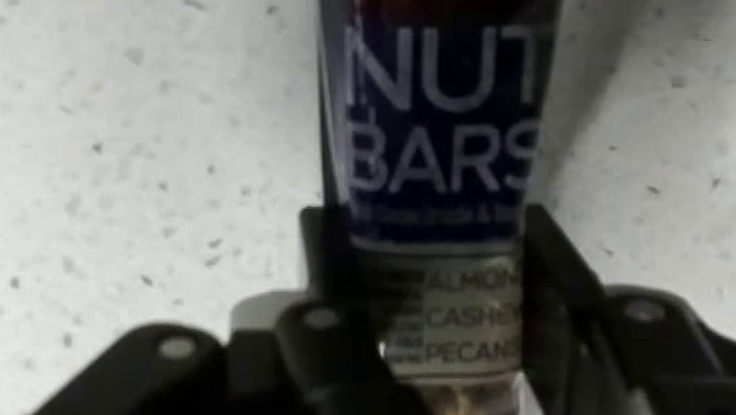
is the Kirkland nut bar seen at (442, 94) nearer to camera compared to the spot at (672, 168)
yep
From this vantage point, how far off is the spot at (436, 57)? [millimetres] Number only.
139
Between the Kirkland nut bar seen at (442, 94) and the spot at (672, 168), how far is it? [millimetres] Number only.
85
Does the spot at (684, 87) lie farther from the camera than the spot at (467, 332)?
yep
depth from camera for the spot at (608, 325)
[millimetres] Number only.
131
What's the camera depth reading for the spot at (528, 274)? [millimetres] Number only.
159
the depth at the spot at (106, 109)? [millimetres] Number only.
181
